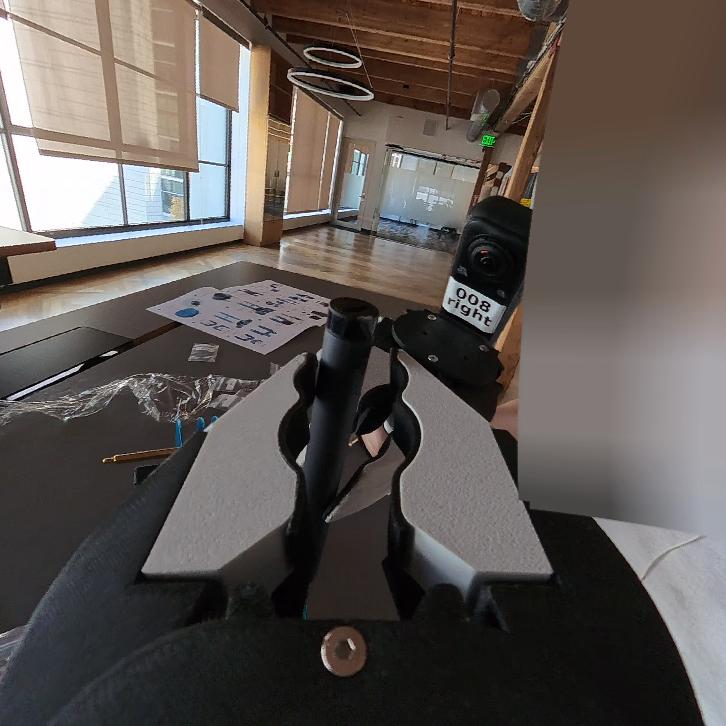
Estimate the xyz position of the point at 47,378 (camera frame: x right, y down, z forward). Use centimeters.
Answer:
(-41.5, 2.6, 48.4)

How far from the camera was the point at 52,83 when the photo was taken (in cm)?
334.8

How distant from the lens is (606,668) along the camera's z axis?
0.161 feet

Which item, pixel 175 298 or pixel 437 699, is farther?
pixel 175 298

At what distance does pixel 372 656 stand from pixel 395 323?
0.210m

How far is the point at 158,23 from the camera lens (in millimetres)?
4225

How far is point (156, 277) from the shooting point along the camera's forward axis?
410.4 cm

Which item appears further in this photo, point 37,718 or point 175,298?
point 175,298

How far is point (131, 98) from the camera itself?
4.125 metres

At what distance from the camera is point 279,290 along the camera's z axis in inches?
40.73

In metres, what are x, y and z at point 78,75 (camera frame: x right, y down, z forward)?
(-2.571, -2.538, 3.538)

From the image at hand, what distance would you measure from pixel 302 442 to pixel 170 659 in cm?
6.2

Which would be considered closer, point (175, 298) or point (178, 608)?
point (178, 608)

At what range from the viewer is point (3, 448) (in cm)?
36.4

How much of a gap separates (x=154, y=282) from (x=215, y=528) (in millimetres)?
4523

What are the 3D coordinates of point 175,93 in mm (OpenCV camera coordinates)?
(-2228, -3127, 4654)

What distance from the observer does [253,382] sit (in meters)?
0.578

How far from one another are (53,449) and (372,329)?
1.384 feet

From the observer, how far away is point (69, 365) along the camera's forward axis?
0.521 metres

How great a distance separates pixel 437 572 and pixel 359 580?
0.291m
